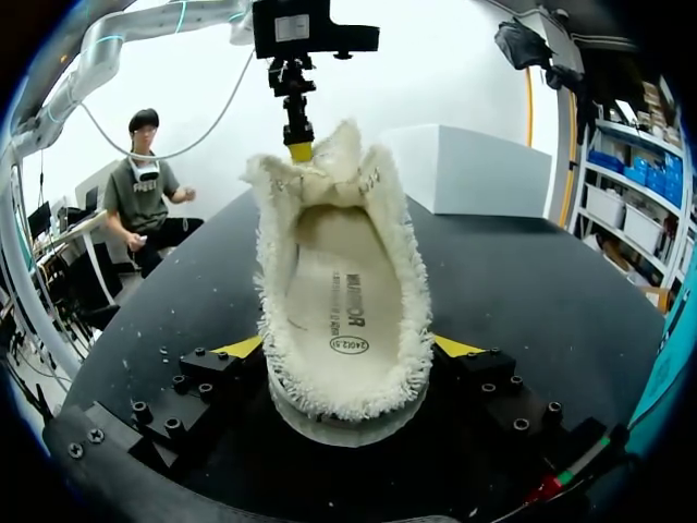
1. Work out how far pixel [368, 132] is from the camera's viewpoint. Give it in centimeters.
About 131.1 centimeters.
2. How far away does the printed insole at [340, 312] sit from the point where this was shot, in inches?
About 4.7 inches.
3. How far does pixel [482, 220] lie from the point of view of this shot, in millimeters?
About 326 millimeters.
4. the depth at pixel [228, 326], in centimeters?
About 13.7 centimeters.
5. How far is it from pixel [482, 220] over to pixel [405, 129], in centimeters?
About 24.0 centimeters.
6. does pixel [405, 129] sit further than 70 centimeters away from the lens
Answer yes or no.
No.
